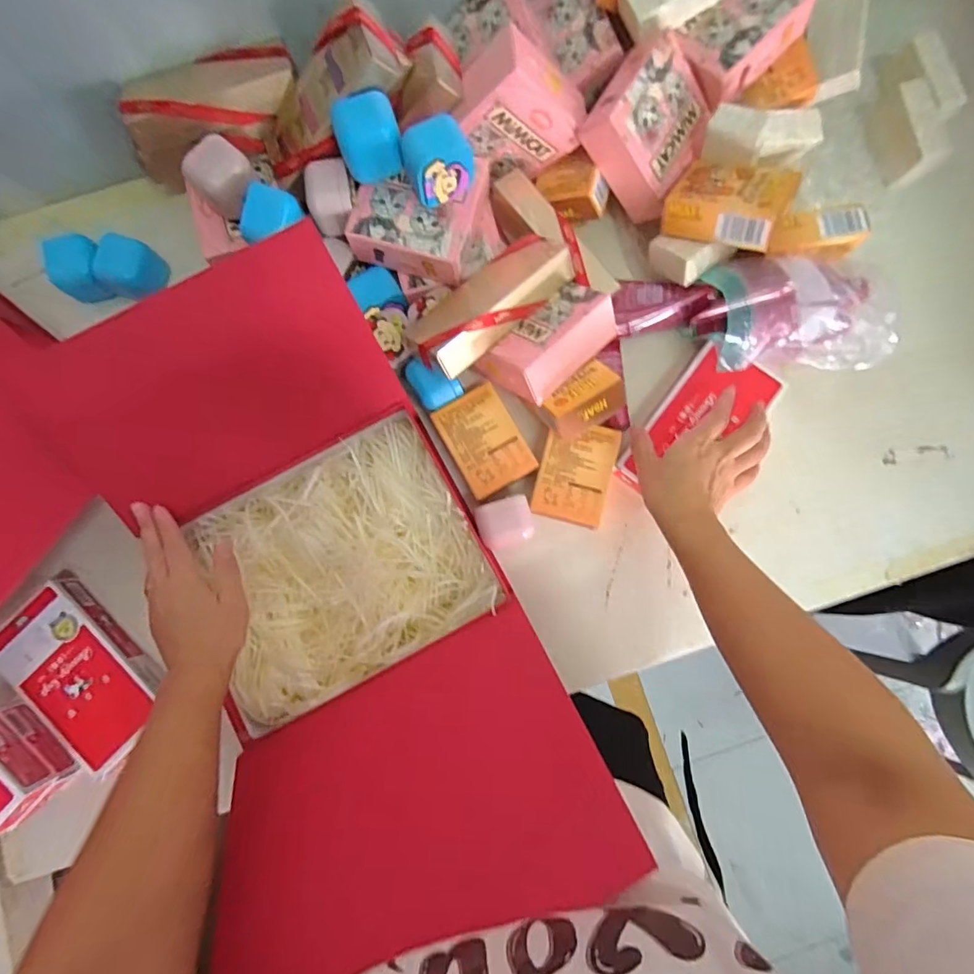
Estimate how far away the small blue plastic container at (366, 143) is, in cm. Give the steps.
Edges: (354, 94), (381, 182)
Physical size ≈ 8.2 cm
Apparent size = √((381 − 354)² + (182 − 94)²) = 92 px
Focal length ≈ 490 px
Distance from the camera = focal length × physical size / apparent size = 490 × 8.2 / 92 = 43.7 cm
